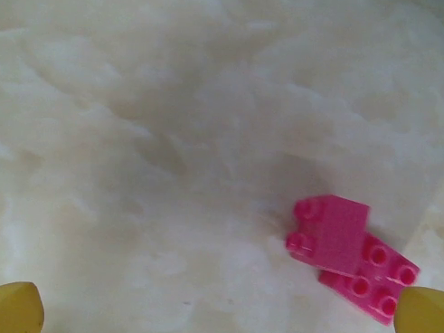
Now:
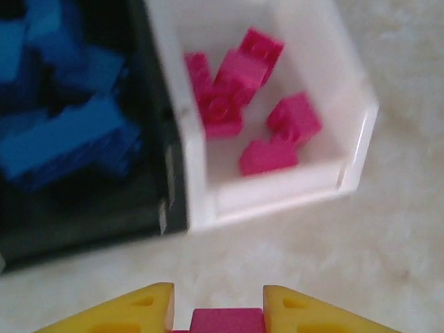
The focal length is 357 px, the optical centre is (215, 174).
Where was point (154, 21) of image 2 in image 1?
out of view
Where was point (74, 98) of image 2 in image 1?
out of view
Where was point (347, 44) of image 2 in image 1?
out of view
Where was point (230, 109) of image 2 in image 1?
out of view
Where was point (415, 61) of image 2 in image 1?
out of view
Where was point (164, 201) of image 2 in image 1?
out of view
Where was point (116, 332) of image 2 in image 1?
on the gripper
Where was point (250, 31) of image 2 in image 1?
out of view
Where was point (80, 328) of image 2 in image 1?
on the gripper
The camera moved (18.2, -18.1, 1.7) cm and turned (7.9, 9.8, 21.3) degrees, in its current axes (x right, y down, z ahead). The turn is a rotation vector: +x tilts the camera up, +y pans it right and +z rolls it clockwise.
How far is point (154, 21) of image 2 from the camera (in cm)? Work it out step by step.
In image 1: out of view, so can't triangulate
Estimated depth ≈ 20.2 cm
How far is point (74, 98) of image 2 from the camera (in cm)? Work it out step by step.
In image 1: out of view, so can't triangulate
Estimated depth ≈ 23.6 cm
